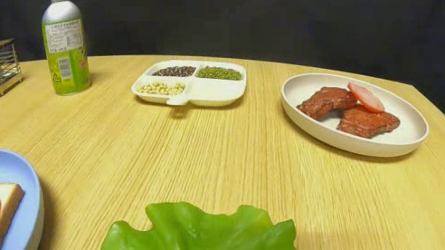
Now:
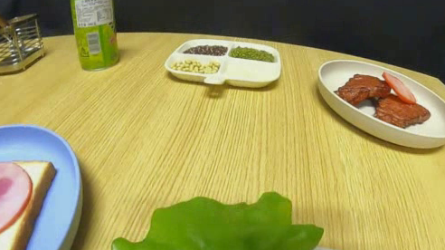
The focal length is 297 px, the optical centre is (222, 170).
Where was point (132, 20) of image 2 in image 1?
[107, 43]
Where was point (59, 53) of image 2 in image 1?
[36, 78]
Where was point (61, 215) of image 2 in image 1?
[23, 232]
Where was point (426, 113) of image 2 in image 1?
[395, 121]
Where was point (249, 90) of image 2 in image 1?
[213, 109]
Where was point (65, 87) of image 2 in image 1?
[39, 112]
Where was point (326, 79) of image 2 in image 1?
[289, 94]
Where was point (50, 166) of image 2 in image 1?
[17, 187]
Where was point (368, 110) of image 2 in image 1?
[332, 121]
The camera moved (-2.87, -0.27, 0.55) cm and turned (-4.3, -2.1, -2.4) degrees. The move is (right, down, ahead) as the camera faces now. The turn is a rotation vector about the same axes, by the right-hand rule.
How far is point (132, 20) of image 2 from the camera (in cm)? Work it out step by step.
Match in image 1: (107, 43)
Lens distortion: too large to triangulate
Depth ≈ 64.1 cm
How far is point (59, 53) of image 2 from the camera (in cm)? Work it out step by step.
Match in image 1: (36, 78)
Lens distortion: too large to triangulate
Depth ≈ 49.7 cm
